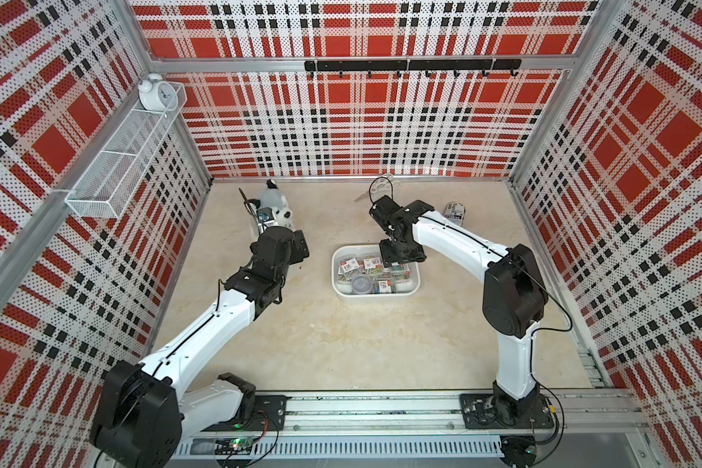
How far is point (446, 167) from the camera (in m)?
1.273
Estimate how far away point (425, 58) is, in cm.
92.0
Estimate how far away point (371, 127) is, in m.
1.128
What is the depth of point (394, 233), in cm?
69.3
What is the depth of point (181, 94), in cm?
91.5
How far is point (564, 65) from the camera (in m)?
0.915
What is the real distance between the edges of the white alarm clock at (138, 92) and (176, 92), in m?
0.089
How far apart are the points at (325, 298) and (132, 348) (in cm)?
51.8
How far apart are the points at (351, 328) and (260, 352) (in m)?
0.244
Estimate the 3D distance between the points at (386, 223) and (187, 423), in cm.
51.1
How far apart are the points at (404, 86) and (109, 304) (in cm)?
97.9
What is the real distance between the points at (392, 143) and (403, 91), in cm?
21.1
